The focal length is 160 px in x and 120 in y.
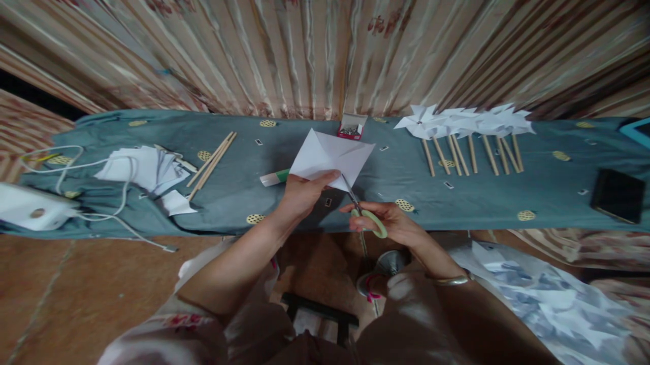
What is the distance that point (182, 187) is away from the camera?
332 mm

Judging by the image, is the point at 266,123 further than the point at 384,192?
Yes

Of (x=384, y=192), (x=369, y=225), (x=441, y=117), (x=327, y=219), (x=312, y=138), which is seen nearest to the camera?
(x=369, y=225)

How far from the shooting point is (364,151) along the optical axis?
244 mm

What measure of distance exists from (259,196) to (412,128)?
41.6 cm

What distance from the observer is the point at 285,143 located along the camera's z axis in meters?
0.383

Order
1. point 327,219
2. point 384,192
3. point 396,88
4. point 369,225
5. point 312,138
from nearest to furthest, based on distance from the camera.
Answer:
point 369,225
point 312,138
point 327,219
point 384,192
point 396,88

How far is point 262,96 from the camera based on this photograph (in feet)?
2.242

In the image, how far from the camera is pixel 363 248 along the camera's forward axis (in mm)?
691

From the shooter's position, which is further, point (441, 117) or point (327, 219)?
point (441, 117)

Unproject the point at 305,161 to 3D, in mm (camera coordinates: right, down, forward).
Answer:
(-22, -49, 243)

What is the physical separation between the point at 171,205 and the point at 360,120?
45.5cm

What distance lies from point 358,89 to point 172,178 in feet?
2.262

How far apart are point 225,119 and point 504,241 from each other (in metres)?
1.310

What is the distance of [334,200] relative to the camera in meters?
0.329

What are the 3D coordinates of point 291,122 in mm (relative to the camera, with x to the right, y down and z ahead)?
(-70, -210, 403)

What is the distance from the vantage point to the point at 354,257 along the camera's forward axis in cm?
67.5

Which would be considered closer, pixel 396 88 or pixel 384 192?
pixel 384 192

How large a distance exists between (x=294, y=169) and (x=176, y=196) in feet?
0.879

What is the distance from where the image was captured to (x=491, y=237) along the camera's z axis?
0.785m

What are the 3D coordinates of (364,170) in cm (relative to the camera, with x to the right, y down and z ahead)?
(10.0, -4.6, 36.0)

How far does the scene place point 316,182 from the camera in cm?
22.2

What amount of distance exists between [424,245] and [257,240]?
22.3 cm
